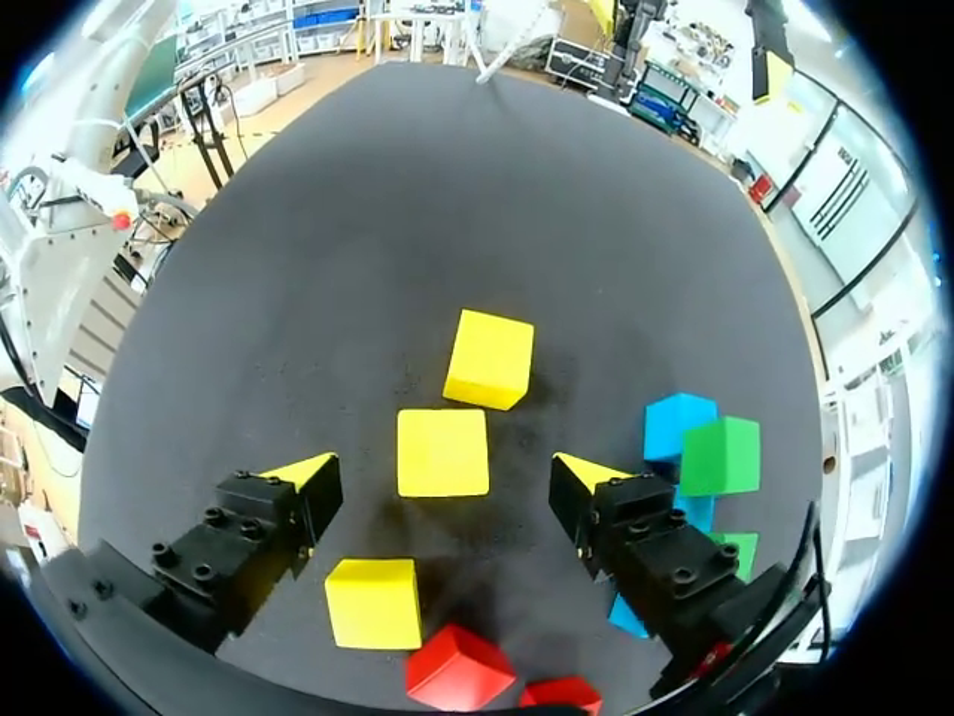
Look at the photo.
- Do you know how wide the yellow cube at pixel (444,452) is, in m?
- 0.030 metres
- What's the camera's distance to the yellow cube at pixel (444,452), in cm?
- 10.0 centimetres
